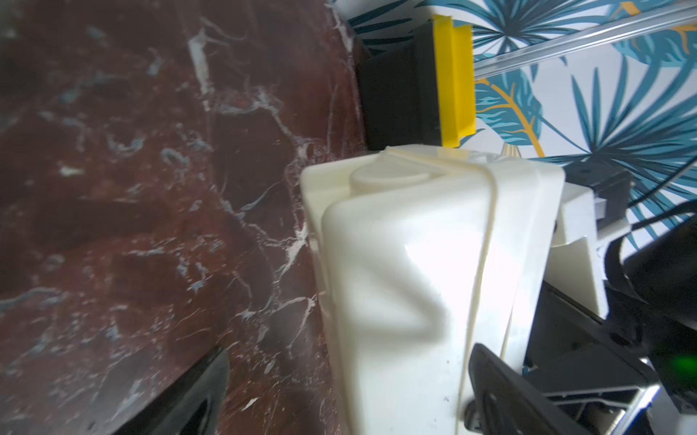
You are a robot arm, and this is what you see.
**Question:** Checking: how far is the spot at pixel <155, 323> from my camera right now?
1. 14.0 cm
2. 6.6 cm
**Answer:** 1. 14.0 cm

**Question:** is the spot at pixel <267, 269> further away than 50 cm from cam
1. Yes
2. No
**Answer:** 2. No

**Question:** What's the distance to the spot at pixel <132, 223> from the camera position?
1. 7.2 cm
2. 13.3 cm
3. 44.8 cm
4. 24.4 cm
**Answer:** 2. 13.3 cm

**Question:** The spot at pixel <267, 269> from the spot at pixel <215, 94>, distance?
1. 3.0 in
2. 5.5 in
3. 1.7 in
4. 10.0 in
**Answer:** 2. 5.5 in

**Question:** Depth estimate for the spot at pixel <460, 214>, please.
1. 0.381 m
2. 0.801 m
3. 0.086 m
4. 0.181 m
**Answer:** 3. 0.086 m

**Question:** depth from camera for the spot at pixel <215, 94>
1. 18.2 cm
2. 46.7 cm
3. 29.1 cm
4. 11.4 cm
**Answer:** 1. 18.2 cm

